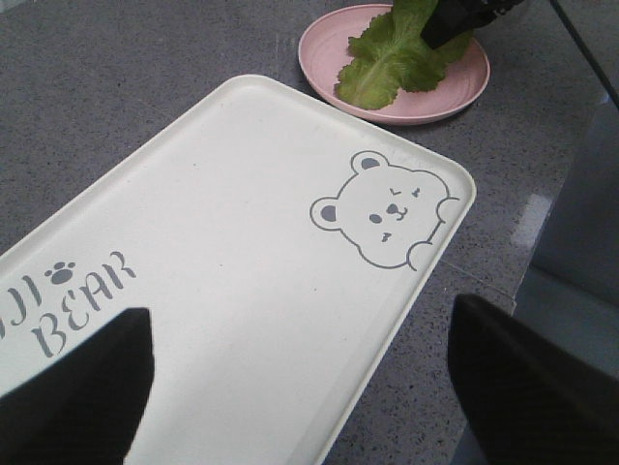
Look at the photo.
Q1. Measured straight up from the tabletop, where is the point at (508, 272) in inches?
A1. 0.0 in

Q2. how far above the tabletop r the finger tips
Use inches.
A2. 8.0 in

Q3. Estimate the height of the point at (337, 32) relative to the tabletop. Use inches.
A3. 0.6 in

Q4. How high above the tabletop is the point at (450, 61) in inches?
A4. 0.7 in

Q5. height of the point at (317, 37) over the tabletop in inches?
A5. 0.8 in

